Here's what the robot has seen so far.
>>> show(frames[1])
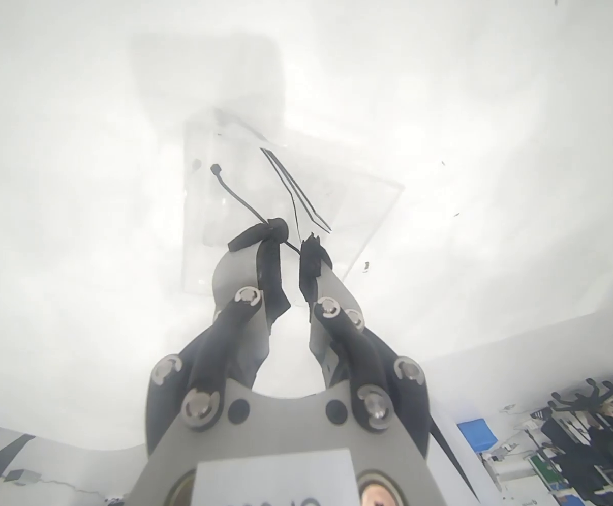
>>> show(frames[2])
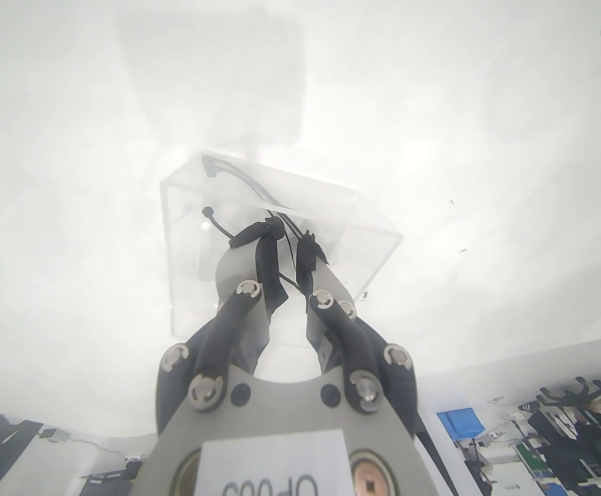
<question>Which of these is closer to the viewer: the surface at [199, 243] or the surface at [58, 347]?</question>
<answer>the surface at [199, 243]</answer>
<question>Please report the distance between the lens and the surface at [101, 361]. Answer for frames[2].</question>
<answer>~21.2 centimeters</answer>
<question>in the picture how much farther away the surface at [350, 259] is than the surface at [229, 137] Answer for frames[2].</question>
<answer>~5.0 centimeters</answer>
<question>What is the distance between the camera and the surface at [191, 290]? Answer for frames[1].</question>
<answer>~18.1 centimeters</answer>
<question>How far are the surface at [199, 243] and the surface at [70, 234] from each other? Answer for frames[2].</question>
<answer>~7.5 centimeters</answer>
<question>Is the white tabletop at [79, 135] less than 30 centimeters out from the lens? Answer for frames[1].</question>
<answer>yes</answer>
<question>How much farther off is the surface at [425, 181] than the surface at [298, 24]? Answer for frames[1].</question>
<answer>~5.8 centimeters</answer>
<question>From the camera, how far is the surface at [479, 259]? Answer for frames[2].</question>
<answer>~16.0 centimeters</answer>
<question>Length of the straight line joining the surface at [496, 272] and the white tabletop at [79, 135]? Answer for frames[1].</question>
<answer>~33.3 centimeters</answer>
